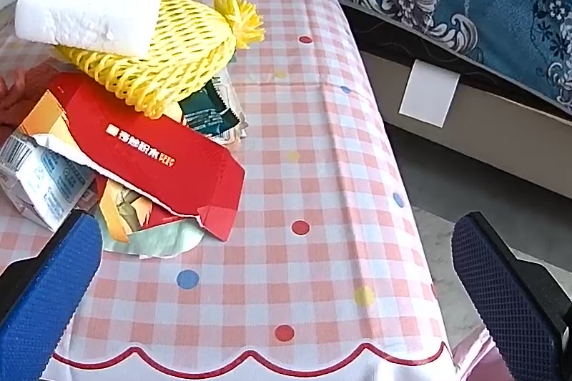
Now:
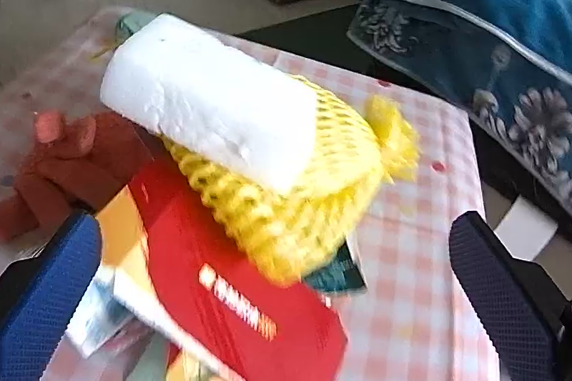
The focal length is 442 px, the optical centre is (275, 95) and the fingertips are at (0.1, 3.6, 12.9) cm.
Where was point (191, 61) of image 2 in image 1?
out of view
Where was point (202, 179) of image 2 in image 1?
[91, 65]
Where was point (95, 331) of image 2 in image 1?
[53, 206]
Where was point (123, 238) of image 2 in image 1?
[49, 117]
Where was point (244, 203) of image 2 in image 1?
[119, 70]
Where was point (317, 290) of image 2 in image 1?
[206, 134]
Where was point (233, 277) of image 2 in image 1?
[132, 129]
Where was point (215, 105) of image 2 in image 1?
[84, 11]
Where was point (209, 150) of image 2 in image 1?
[89, 43]
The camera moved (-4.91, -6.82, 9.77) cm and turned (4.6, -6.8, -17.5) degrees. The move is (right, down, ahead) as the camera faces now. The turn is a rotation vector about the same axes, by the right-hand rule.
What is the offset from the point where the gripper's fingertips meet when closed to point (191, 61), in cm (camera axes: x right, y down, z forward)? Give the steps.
Match in image 1: out of view, so can't triangulate
Estimated depth ≈ 20.0 cm
Right of the camera = (x - centre x) × depth / focal length = (191 - 275) × 20.0 / 442 = -3.8 cm
Down from the camera = (y - centre y) × depth / focal length = (61 - 95) × 20.0 / 442 = -1.5 cm
Offset = (right, down, depth) - fingertips = (-3.8, -1.5, 20.0) - (0.1, 3.6, 12.9) = (-3.9, -5.1, 7.1) cm
Between the fingers? no
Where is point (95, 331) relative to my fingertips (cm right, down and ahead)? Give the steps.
Match in image 1: (53, 206)
Lens distortion: too large to triangulate
Estimated depth ≈ 19.1 cm
Right of the camera ≈ -9.3 cm
Down from the camera ≈ 12.2 cm
Offset = (right, down, depth) - fingertips = (-9.3, 12.2, 19.1) - (0.1, 3.6, 12.9) = (-9.4, 8.6, 6.2) cm
Between the fingers? no
